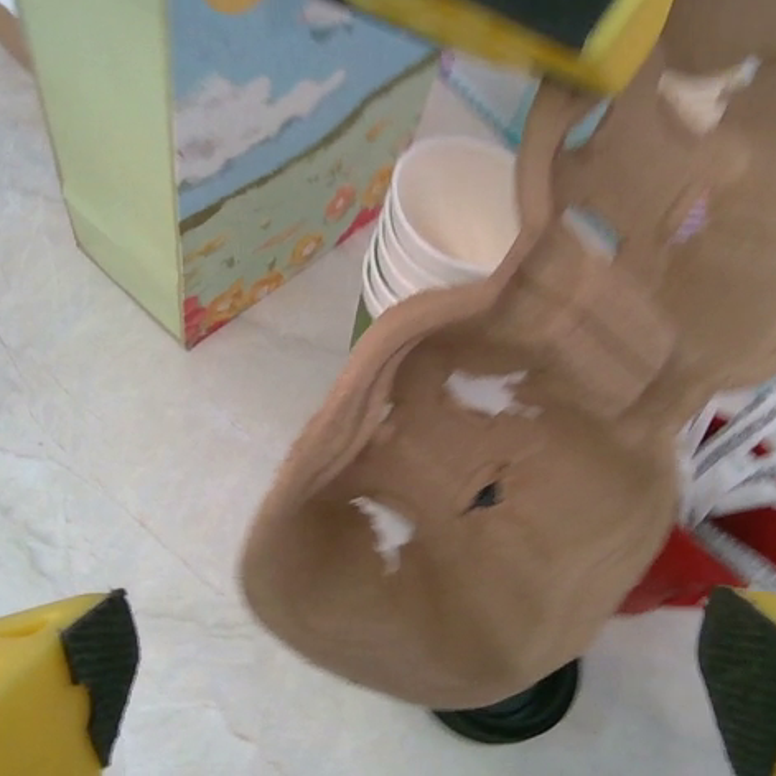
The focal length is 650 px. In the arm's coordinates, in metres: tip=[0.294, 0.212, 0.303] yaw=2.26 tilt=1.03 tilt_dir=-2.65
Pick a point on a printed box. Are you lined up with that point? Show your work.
Printed box: pixel (218, 134)
Going straight down, the gripper lands at: (239, 728)
Error right in the image ≈ -0.054 m
Error up in the image ≈ 0.230 m
Image right, in the arm's axes = (cos(yaw), sin(yaw)) = (cos(2.26), sin(2.26)) = (-0.636, 0.772)
Image up, in the arm's axes = (-sin(yaw), cos(yaw)) = (-0.772, -0.636)
Move = error right * image right + error up * image up = -0.054 * (-0.636, 0.772) + 0.230 * (-0.772, -0.636) = (-0.143, -0.188) m
Goal = tip + move = (0.294, 0.212) + (-0.143, -0.188) = (0.151, 0.024) m
Length of the move = sqrt((-0.143)^2 + (-0.188)^2) = 0.236 m
Lined up (within 0.02 m)? 0.236 >= 0.02, so no
